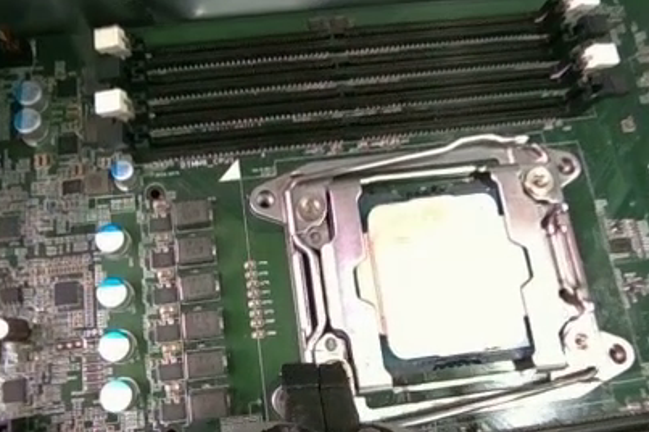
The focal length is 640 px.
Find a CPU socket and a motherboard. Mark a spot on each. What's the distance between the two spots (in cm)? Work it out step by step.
CPU socket: pixel (437, 265), depth ≈ 17.8 cm
Motherboard: pixel (516, 205), depth ≈ 18.7 cm
Difference across the image ≈ 3.0 cm
Depth difference = 18.7 - 17.8 = 0.9 cm
Straight-line distance = √(difference across the image² + depth difference²) = √(3.0² + 0.9²) = 3.1 cm
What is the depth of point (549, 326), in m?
0.176
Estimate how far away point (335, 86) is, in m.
0.200
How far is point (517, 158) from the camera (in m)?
0.195
